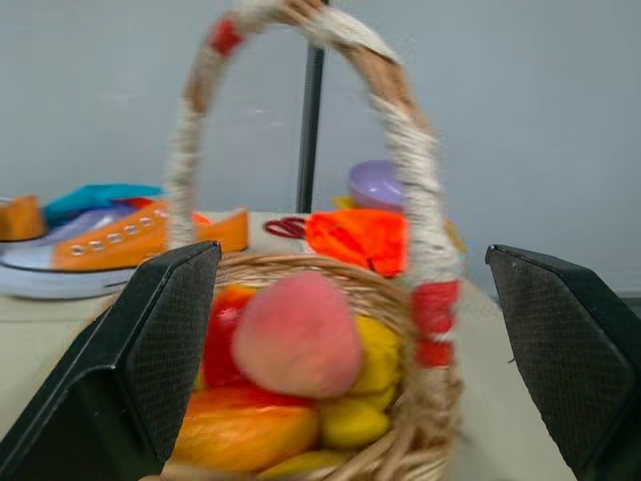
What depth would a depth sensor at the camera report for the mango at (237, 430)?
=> Approx. 7.7 inches.
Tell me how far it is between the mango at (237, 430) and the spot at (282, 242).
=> Approx. 14.2 inches.
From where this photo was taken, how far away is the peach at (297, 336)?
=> Approx. 7.9 inches.
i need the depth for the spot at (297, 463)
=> Approx. 7.6 inches.
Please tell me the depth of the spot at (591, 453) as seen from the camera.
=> Approx. 2.5 inches.
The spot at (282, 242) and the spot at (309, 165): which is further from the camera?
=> The spot at (309, 165).
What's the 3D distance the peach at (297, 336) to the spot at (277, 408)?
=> Approx. 1.7 inches.
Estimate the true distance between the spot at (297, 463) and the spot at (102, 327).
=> Approx. 6.4 inches.
